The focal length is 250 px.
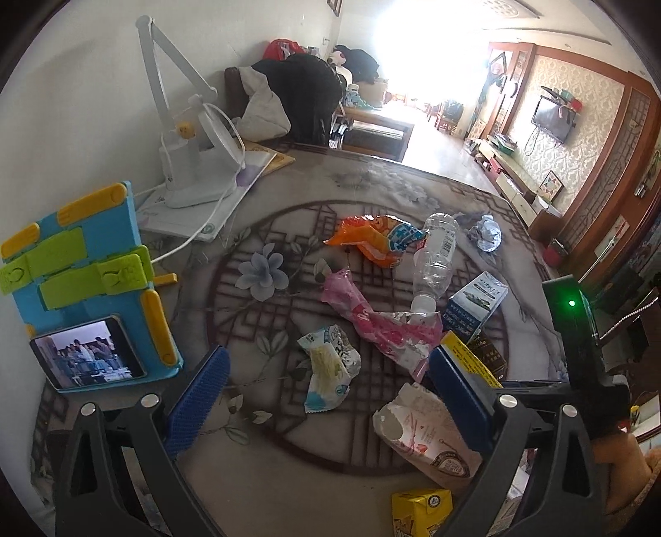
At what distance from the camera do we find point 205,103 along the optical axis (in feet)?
1.022

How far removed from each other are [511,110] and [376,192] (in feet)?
13.033

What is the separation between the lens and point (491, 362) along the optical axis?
9.88 inches

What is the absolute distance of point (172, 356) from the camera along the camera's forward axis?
21.0cm

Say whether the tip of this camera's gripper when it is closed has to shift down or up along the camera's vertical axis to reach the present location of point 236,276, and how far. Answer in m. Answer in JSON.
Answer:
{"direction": "up", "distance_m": 0.038}

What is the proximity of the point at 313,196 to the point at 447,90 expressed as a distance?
5043 millimetres

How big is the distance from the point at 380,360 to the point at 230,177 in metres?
0.381

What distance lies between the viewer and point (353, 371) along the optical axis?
240 millimetres

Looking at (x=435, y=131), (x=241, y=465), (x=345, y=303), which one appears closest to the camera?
(x=241, y=465)

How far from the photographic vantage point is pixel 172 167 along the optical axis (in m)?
0.327

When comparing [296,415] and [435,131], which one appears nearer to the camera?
[296,415]

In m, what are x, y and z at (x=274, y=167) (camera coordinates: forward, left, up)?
(0.488, 0.118, 0.232)

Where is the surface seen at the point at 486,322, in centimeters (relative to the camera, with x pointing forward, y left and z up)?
(32.6, -23.3, -6.6)

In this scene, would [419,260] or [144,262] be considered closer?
[144,262]

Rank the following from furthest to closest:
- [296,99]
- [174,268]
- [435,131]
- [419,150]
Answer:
1. [435,131]
2. [419,150]
3. [296,99]
4. [174,268]

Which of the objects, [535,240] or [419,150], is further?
[419,150]

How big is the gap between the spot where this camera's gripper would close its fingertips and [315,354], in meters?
0.107

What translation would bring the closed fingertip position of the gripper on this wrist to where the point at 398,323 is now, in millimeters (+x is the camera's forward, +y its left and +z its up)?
(127, -71, -12)

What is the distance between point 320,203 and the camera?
437 mm

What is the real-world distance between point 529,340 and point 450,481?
0.914 ft

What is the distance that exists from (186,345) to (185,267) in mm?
117

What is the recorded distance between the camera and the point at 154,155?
14.33 inches

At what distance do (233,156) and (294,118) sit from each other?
369 millimetres

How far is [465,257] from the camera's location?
409 mm

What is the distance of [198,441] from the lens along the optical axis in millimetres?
184

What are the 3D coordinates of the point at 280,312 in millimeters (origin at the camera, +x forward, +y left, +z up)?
(291, 59, -40)

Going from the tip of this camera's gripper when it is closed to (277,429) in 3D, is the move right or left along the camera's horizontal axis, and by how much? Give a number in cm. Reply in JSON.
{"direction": "left", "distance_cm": 5.1}
